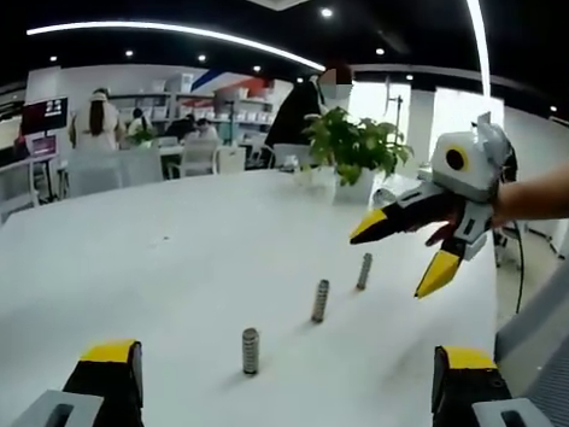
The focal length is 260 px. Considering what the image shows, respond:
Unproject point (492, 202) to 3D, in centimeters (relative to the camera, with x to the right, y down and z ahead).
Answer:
(23.2, -1.7, 21.5)

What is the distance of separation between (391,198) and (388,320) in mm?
673

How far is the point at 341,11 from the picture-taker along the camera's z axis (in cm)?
299.4

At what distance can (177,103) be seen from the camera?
451.8 cm

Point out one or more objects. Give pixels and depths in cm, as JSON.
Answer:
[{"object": "potted plant", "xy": [358, 147], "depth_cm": 80.6}]

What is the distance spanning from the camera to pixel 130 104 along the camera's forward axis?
13.177 feet

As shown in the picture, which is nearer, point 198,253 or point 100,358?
point 100,358

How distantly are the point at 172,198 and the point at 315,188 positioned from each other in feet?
1.83

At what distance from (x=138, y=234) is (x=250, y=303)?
340mm

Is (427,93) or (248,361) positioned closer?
(248,361)

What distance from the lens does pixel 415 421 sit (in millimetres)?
148

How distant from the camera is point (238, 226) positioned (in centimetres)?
58.5

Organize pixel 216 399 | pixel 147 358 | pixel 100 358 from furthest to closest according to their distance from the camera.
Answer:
pixel 147 358 → pixel 216 399 → pixel 100 358

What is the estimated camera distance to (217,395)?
0.597 ft

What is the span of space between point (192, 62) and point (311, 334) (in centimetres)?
570.2

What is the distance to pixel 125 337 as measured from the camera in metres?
0.23

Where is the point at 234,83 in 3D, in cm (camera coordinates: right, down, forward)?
(-111.6, -286.0, 503.5)

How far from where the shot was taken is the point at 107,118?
5.765 feet
